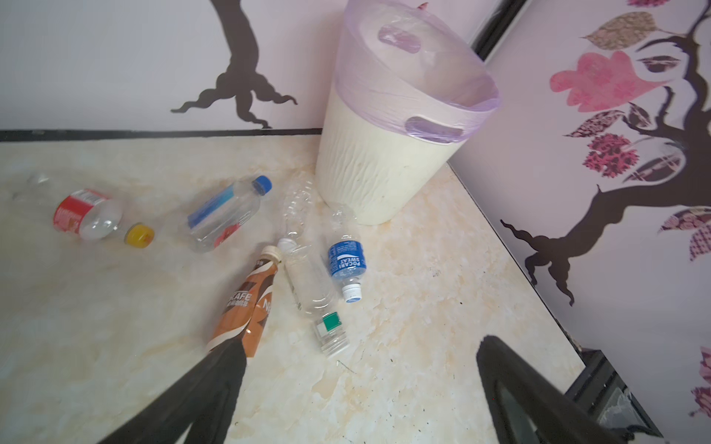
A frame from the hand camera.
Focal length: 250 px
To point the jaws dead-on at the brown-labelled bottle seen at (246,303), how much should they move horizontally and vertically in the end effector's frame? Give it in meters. left by 0.149 m / down by 0.163 m
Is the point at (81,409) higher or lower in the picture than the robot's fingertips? lower
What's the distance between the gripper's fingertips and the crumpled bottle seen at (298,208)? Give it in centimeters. 43.1 cm
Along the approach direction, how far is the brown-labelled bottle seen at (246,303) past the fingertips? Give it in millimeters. 182 mm
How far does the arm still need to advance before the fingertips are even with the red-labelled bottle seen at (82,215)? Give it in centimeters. 21.7 cm
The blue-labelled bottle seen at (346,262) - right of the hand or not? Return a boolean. false
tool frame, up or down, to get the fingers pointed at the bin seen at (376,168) down
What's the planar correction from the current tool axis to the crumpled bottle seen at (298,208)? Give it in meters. left by 0.121 m / down by 0.131 m
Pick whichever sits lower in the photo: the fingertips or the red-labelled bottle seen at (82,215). the fingertips
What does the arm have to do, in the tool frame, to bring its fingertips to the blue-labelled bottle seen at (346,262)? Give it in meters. left by 0.020 m / down by 0.168 m / forward by 0.273 m
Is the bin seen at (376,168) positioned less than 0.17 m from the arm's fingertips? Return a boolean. false
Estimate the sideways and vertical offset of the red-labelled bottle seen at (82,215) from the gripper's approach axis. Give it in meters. left by 0.351 m / down by 0.057 m
